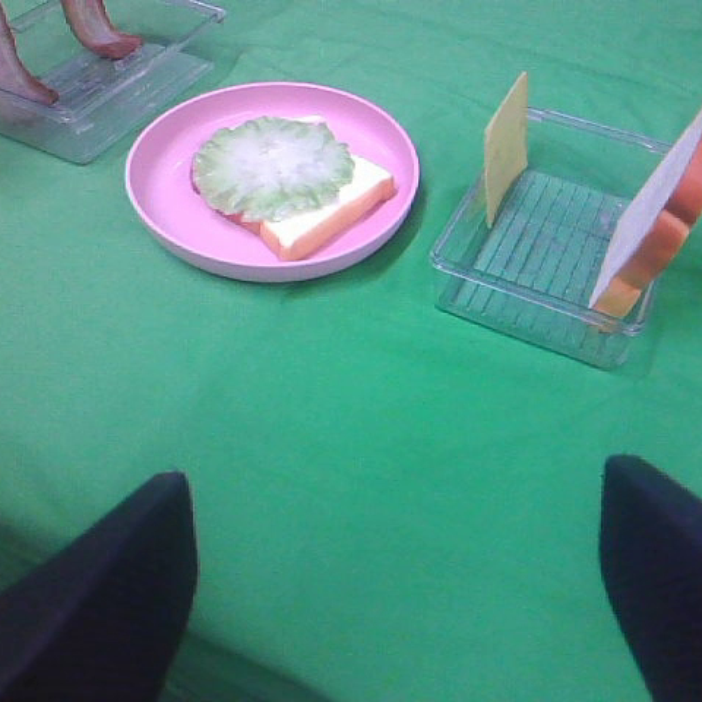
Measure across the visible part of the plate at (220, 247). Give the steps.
Physical span ≈ 19.9 cm
Opposite edges: (126, 182), (417, 182)
Apparent span = 417 − 126 = 291 px
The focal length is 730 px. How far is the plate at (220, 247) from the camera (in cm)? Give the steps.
Distance = focal length × physical span ÷ apparent span = 730 × 19.9 ÷ 291 = 49.9 cm
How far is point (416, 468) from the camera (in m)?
0.400
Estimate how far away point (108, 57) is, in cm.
64.3
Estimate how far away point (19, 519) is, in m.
0.381
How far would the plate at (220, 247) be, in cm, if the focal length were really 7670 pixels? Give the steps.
Distance = focal length × physical span ÷ apparent span = 7670 × 19.9 ÷ 291 = 524.5 cm
